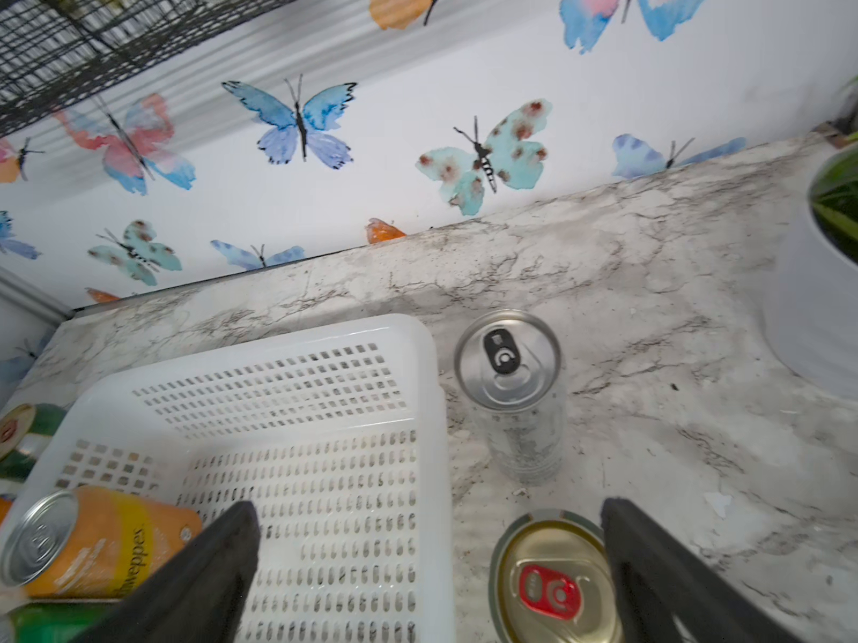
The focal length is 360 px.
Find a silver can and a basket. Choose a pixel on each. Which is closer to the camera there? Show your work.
Silver can: pixel (510, 371), depth ≈ 17.6 cm
Basket: pixel (302, 423), depth ≈ 34.8 cm
Compare the depths: 17.6 < 34.8
Closer to the camera: silver can
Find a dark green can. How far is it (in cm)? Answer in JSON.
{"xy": [16, 440], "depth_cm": 30.8}
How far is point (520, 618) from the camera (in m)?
0.151
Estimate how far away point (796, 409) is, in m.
0.251
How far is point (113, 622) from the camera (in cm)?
6.2
